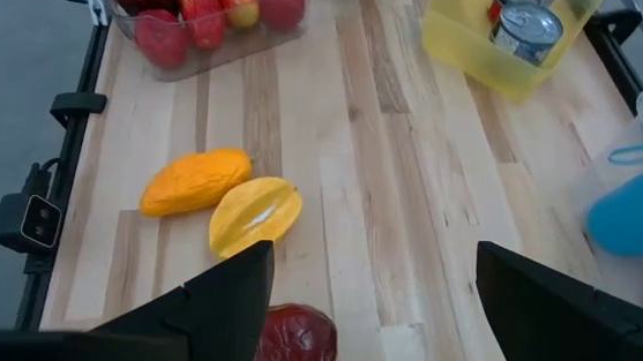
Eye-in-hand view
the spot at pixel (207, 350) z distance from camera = 7 cm
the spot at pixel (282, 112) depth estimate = 49 cm
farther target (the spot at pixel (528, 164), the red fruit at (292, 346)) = the spot at pixel (528, 164)
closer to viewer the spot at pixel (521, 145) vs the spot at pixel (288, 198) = the spot at pixel (288, 198)
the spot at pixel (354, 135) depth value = 47 cm
